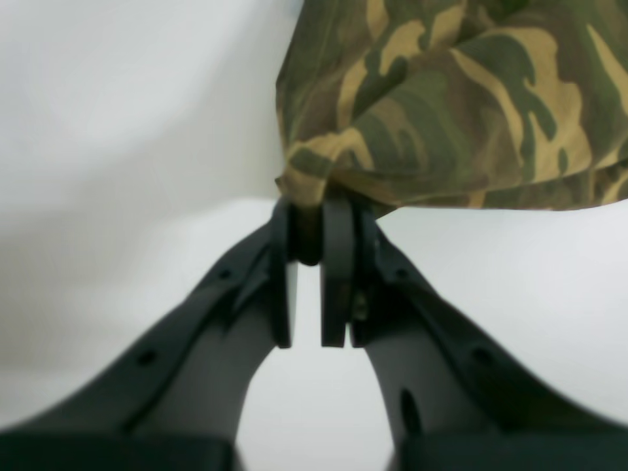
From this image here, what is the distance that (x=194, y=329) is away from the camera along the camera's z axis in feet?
0.221

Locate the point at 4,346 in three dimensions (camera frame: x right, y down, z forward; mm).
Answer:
(-194, 70, 223)

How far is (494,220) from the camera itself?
0.180 metres

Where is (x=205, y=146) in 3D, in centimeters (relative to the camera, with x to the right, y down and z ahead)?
(-5.9, -4.8, 19.4)

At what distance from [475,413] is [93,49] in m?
0.239

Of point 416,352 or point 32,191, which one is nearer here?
point 416,352

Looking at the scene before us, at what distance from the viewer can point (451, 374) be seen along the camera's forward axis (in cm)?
5.9

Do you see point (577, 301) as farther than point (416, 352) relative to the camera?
Yes

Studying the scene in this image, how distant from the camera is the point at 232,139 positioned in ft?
0.630

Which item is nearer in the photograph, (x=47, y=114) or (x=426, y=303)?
(x=426, y=303)

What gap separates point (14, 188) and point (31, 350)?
3.92 inches

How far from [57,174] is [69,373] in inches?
4.76

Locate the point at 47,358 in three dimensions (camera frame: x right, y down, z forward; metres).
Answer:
(-0.165, 0.076, 0.220)

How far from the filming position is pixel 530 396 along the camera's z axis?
0.053 metres

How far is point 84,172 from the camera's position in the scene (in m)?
0.204

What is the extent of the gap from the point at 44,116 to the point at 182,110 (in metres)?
0.081

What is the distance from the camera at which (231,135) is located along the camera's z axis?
7.55 inches

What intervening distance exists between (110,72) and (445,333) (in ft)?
0.709

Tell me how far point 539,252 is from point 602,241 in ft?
0.101

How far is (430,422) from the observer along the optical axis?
0.067 metres

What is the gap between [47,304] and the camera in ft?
0.709
